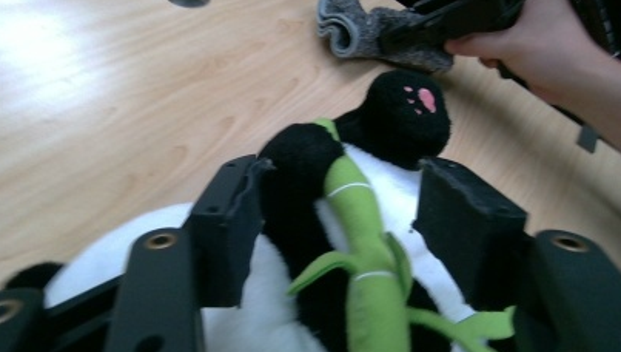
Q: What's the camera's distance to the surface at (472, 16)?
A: 30.3 cm from the camera.
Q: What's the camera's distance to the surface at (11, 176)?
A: 21.4 cm from the camera.
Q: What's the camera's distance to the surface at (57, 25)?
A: 29.4 cm from the camera.
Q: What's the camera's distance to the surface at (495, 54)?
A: 31.6 cm from the camera.
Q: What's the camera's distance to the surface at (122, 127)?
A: 25.4 cm from the camera.
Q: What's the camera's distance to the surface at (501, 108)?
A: 39.1 cm from the camera.
